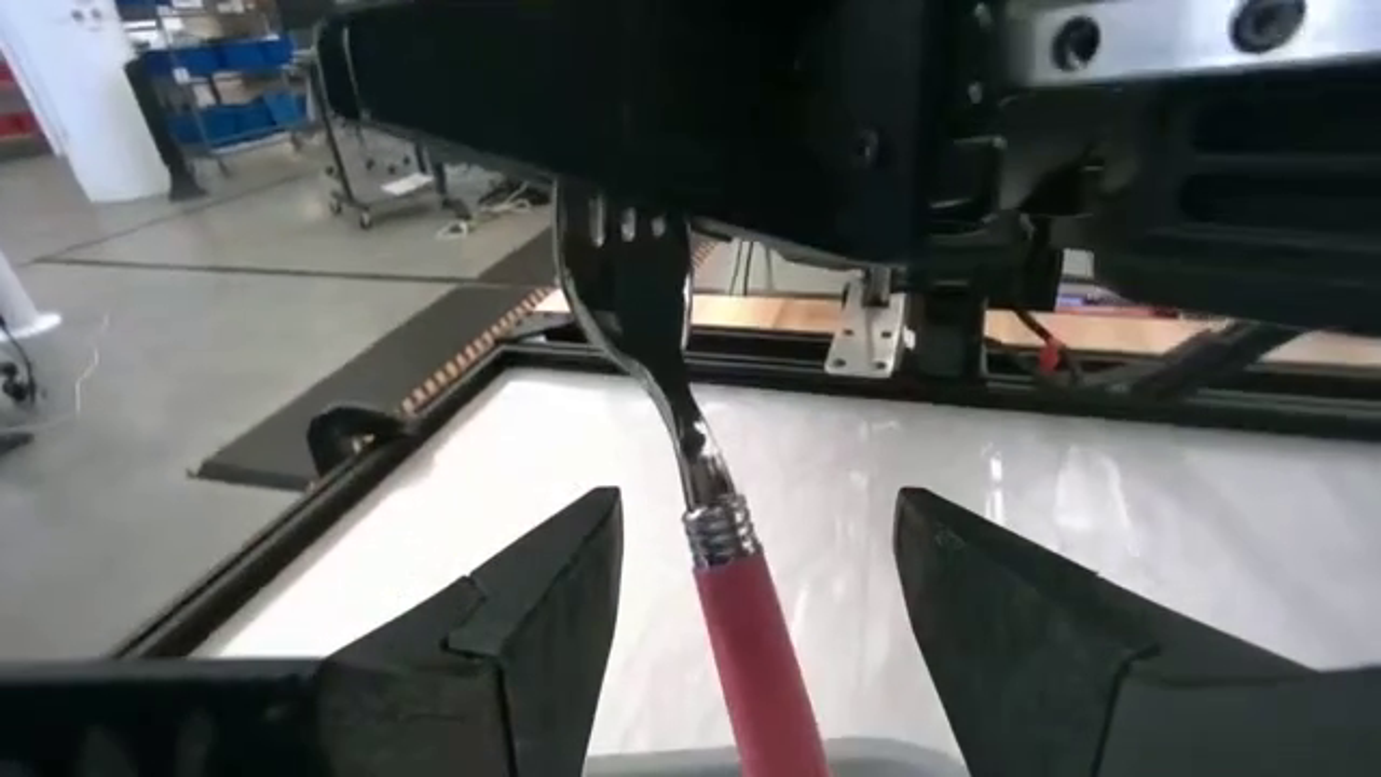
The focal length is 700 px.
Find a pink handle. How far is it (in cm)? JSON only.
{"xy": [749, 639], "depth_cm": 12.4}
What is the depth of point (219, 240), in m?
4.257
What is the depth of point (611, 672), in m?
0.345
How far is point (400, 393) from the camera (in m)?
2.419
